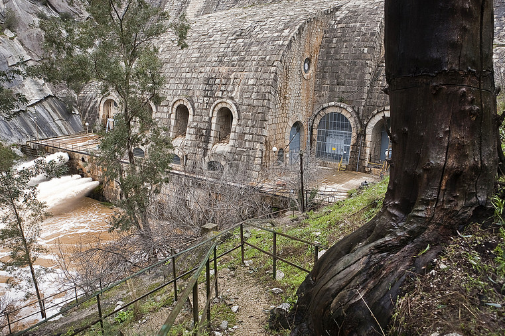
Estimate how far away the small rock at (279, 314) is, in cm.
351.4
